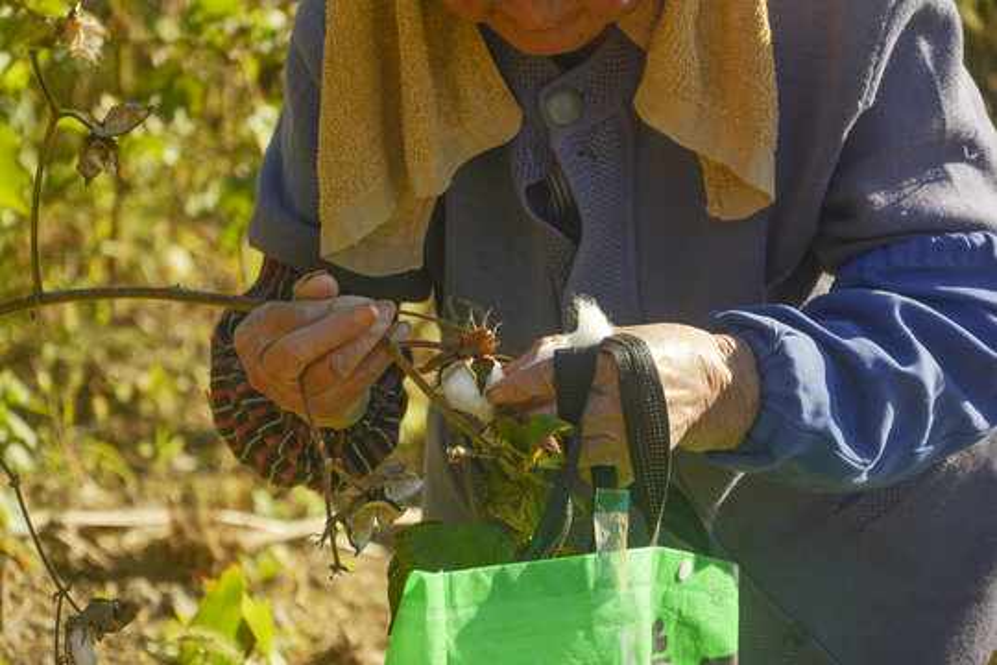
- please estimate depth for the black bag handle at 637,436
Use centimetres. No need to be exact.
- Measured from the camera, the black bag handle at 637,436 is 112 centimeters away.
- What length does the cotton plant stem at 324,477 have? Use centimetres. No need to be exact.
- At its longest, the cotton plant stem at 324,477 measures roughly 12 centimeters.
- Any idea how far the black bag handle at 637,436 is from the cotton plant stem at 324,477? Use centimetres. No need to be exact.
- The black bag handle at 637,436 and the cotton plant stem at 324,477 are 21 centimeters apart.
